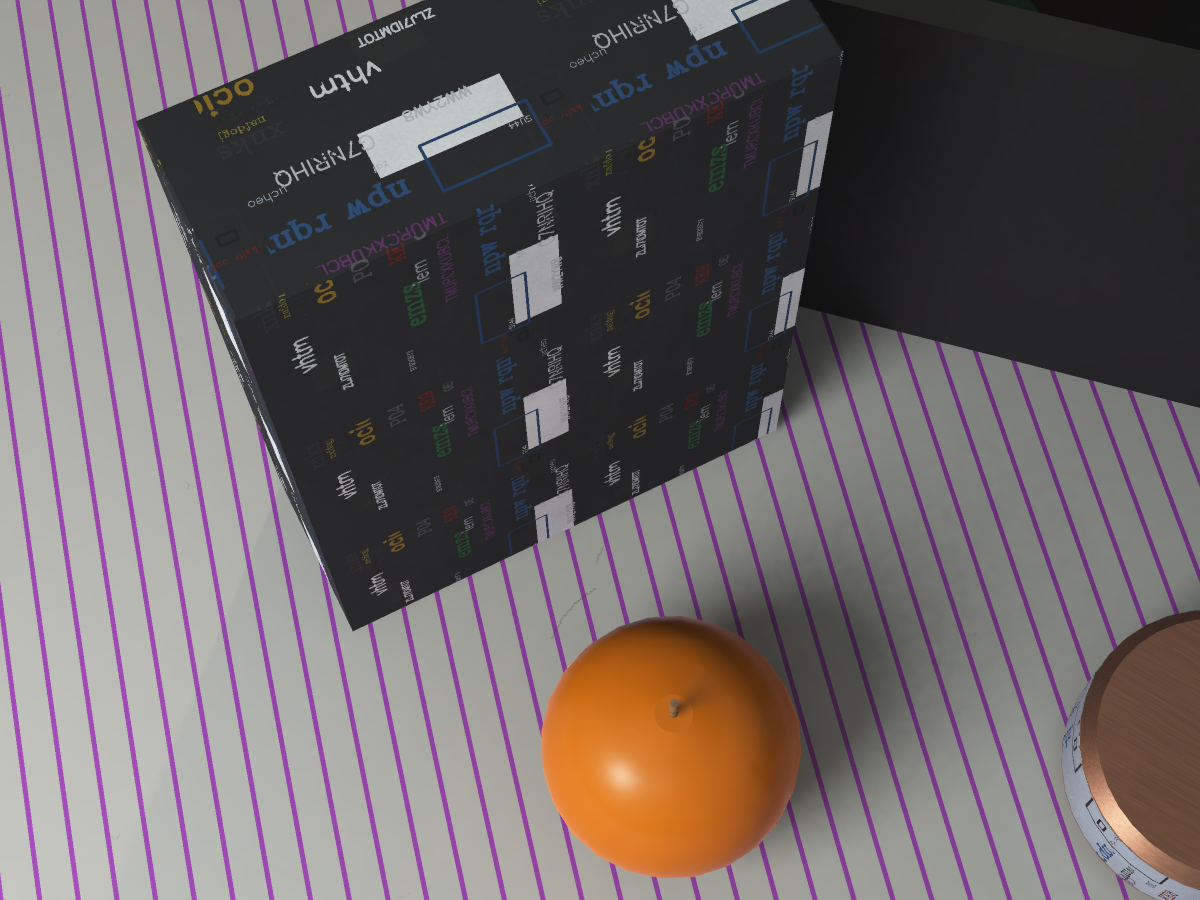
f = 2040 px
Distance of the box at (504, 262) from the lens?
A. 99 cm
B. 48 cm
B
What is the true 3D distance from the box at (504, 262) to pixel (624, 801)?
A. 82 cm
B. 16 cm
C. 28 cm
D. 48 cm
B
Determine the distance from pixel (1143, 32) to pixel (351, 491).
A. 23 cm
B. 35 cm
B
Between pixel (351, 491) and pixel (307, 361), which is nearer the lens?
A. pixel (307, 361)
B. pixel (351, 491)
A
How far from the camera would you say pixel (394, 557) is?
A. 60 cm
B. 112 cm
A
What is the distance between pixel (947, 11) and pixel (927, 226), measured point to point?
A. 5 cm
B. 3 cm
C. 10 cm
C
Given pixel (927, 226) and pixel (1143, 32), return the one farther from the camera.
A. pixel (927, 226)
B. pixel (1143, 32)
B
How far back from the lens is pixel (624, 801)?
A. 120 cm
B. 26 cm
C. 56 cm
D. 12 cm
C
